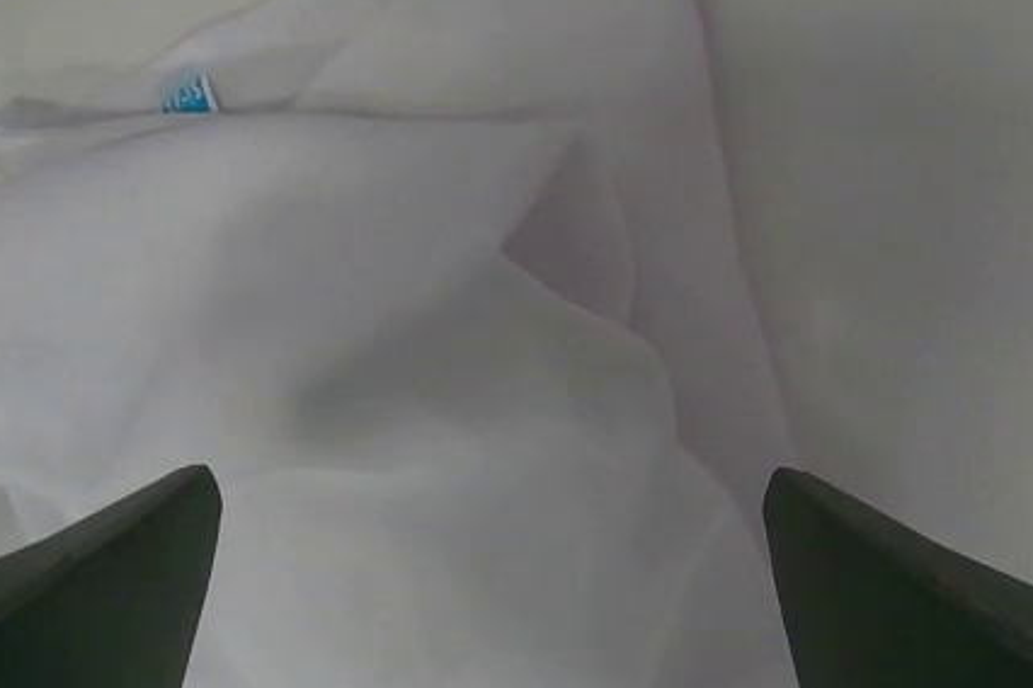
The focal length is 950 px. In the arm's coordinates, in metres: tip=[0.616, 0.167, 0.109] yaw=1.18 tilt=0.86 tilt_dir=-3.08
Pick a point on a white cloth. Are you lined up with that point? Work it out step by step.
White cloth: pixel (260, 279)
Where the gripper would land if it went straight down: (658, 418)
Gap right in the picture ≈ -0.076 m
Gap up in the picture ≈ 0.034 m
Picture right, in the arm's axes = (cos(yaw), sin(yaw)) = (cos(1.18), sin(1.18)) = (0.381, 0.925)
Picture up, in the arm's axes = (-sin(yaw), cos(yaw)) = (-0.925, 0.381)
Move = gap right · picture right + gap up · picture up = -0.076 · (0.381, 0.925) + 0.034 · (-0.925, 0.381) = (-0.060, -0.057) m
New position = tip + move = (0.616, 0.167) + (-0.060, -0.057) = (0.556, 0.110) m
Distance to move = √((-0.060)² + (-0.057)²) = 0.083 m
Lined up (within 0.02 m)? 0.083 ≥ 0.02, so no
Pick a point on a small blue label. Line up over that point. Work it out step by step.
Small blue label: pixel (190, 98)
Where the gripper would land if it went straight down: (658, 418)
Gap right in the picture ≈ -0.138 m
Gap up in the picture ≈ 0.085 m
Picture right, in the arm's axes = (cos(yaw), sin(yaw)) = (cos(1.18), sin(1.18)) = (0.381, 0.925)
Picture up, in the arm's axes = (-sin(yaw), cos(yaw)) = (-0.925, 0.381)
Move = gap right · picture right + gap up · picture up = -0.138 · (0.381, 0.925) + 0.085 · (-0.925, 0.381) = (-0.131, -0.095) m
New position = tip + move = (0.616, 0.167) + (-0.131, -0.095) = (0.485, 0.072) m
Distance to move = √((-0.131)² + (-0.095)²) = 0.162 m
Already lined up (within 0.02 m)? 0.162 ≥ 0.02, so no
